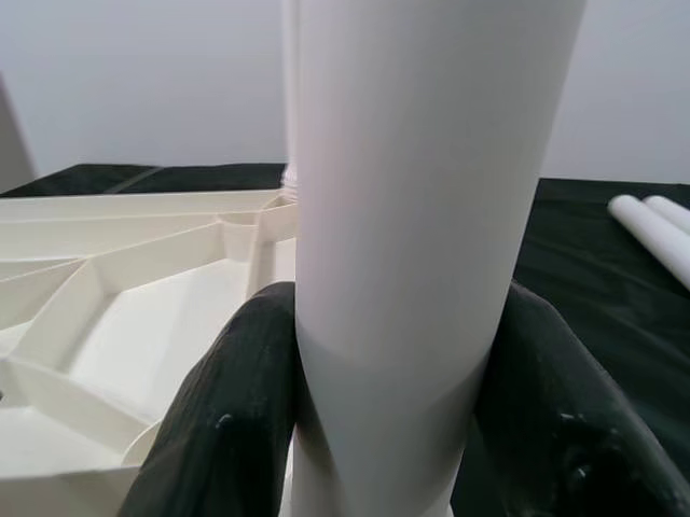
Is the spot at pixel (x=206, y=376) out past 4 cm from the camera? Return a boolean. True
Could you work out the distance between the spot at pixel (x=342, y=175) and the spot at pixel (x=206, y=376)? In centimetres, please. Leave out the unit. 3.4
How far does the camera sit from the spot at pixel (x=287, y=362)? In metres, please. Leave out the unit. 0.068
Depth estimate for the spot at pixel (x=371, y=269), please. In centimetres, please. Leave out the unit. 5.9
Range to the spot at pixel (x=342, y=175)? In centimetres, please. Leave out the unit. 5.8
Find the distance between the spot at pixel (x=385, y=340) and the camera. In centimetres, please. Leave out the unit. 6.2
